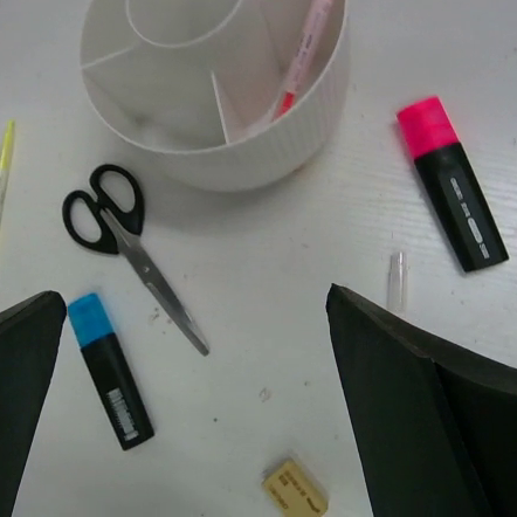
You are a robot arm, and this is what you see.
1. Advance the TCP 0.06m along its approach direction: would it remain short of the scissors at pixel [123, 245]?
Yes.
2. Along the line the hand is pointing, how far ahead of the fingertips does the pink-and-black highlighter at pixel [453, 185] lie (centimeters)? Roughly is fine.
11cm.
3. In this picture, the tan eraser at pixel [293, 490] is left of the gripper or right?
Right.
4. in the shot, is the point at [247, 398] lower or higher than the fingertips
Lower.
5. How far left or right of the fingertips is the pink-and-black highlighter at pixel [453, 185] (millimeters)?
Right by 144mm.
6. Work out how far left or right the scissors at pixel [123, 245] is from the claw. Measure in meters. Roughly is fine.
Left by 0.06m.
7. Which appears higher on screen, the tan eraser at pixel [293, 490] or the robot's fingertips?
The robot's fingertips.
